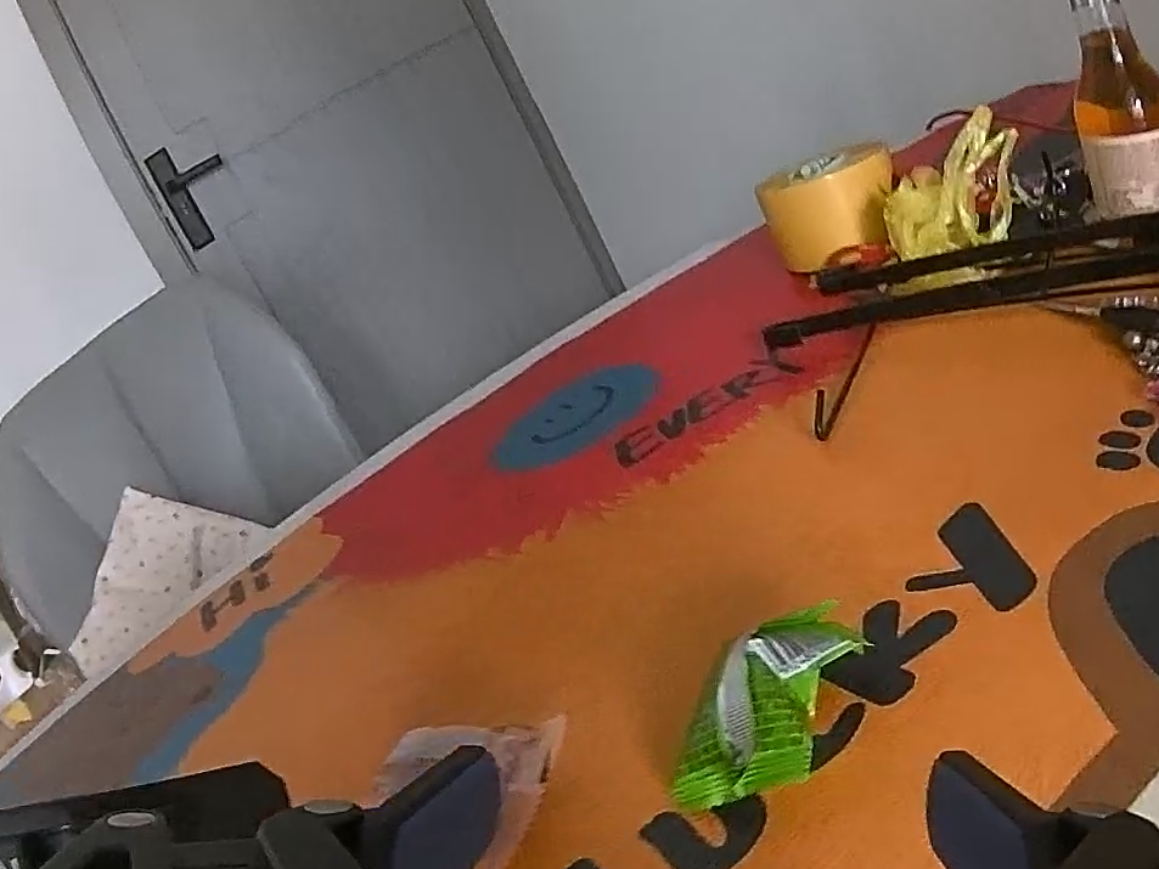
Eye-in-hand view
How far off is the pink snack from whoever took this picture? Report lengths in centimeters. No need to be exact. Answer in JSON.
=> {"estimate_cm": 25}
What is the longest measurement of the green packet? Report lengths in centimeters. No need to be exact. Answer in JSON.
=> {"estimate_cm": 6}
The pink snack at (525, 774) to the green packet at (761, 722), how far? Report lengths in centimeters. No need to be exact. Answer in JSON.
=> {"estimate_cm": 8}
